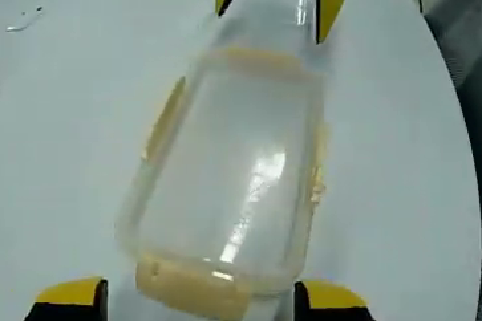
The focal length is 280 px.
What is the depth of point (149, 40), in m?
0.26
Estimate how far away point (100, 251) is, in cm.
15.4
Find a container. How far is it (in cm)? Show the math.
Position in the image: (226, 190)
Endpoints: (144, 159), (315, 203)
Apparent span = √((315 − 144)² + (203 − 159)²) = 177 px
Real span ≈ 11.4 cm
Depth = focal length × real span / apparent span = 280 × 11.4 / 177 = 18.0 cm
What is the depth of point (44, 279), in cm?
14.4
